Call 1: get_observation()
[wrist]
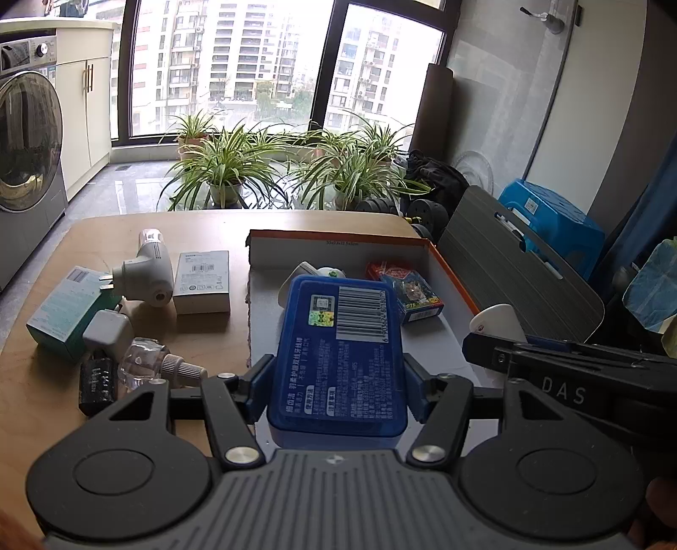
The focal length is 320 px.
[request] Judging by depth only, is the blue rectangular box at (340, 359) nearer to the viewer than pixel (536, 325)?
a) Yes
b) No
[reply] a
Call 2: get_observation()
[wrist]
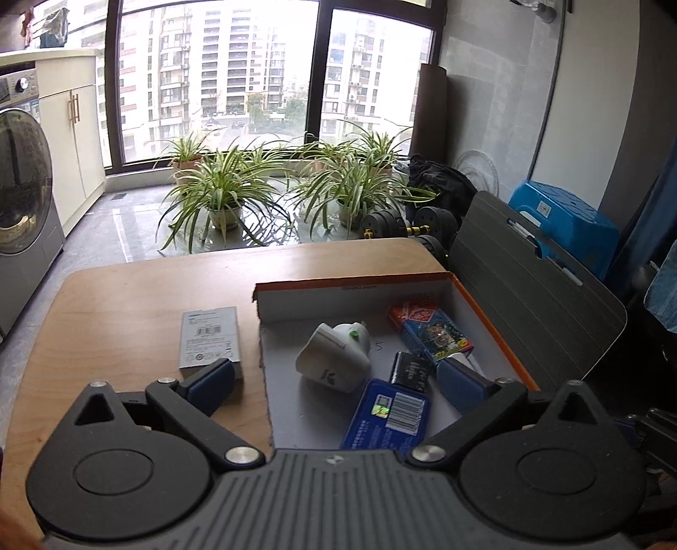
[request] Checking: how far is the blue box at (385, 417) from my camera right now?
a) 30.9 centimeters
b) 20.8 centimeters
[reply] b
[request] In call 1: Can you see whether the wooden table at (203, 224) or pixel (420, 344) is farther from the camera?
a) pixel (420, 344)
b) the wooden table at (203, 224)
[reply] b
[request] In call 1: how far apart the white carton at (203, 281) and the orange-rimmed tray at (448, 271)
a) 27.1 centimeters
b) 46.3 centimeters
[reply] a
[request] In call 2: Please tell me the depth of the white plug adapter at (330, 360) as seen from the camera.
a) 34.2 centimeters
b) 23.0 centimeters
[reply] b
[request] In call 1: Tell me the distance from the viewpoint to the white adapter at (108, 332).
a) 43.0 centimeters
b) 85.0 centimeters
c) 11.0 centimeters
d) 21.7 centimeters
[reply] d
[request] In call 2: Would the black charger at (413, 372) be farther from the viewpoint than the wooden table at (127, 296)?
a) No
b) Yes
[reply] a
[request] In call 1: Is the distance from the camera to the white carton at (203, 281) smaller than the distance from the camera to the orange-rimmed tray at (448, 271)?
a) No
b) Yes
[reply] b
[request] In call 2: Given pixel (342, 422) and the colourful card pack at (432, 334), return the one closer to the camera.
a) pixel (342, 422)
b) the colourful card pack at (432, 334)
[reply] a
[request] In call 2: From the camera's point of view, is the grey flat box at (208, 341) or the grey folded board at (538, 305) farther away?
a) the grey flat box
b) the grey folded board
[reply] b
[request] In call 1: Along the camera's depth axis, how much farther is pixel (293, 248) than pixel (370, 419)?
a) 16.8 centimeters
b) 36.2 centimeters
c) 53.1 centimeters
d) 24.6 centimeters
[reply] d
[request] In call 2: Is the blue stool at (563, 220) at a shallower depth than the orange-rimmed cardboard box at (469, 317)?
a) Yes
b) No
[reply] b
